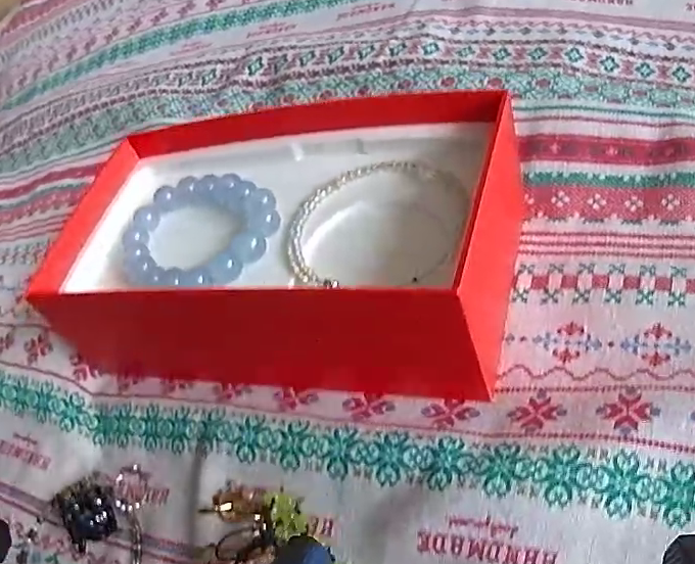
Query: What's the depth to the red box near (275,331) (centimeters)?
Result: Approximately 20.1 centimeters
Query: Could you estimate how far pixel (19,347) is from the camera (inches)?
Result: Approximately 11.1 inches
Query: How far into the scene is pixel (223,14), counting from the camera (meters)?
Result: Approximately 0.458 meters
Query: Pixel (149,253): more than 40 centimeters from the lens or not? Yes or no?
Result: No
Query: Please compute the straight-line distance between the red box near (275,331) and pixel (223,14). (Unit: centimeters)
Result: Approximately 35.1 centimeters
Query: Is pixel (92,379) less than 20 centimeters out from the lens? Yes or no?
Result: No
